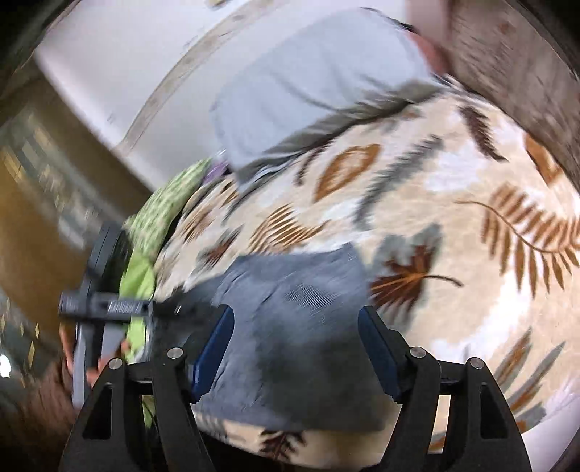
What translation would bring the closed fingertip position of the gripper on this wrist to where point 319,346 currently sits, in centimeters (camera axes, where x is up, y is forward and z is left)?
(-4.9, 5.2, -2.1)

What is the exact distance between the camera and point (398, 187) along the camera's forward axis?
285 millimetres

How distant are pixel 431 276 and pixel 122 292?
694 mm

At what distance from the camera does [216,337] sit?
88 mm

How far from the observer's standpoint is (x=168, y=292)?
49.2 centimetres

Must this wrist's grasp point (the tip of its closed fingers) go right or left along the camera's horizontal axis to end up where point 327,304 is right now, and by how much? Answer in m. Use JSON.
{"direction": "right", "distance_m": 0.029}

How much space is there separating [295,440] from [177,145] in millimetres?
1252

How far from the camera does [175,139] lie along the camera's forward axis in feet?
3.096

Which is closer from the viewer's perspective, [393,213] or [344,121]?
[393,213]

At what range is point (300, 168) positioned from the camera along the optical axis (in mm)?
493

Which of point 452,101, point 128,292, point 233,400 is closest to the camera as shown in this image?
point 233,400

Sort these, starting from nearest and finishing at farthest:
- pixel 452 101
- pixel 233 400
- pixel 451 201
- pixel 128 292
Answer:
pixel 233 400, pixel 451 201, pixel 452 101, pixel 128 292

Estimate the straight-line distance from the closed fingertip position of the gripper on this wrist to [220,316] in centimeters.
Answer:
4.7

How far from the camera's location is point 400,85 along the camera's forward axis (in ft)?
1.145

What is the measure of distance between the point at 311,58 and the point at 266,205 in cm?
40.9

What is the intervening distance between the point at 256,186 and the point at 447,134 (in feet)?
1.515

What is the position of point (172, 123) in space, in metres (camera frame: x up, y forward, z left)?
(0.629, 0.871, 0.616)

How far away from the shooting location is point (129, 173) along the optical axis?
3.199 ft

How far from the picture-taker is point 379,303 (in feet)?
0.662

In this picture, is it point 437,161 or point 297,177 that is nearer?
point 437,161

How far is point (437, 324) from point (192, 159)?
122.2cm

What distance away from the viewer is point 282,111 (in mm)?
478

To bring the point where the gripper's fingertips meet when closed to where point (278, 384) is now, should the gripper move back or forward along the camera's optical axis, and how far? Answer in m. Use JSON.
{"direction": "forward", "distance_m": 0.055}

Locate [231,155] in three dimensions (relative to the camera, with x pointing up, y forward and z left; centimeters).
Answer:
(25.7, 56.1, 17.4)

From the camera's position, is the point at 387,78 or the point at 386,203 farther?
the point at 387,78

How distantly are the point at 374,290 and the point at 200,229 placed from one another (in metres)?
0.553

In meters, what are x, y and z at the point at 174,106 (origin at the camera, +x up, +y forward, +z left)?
(0.684, 0.799, 0.576)
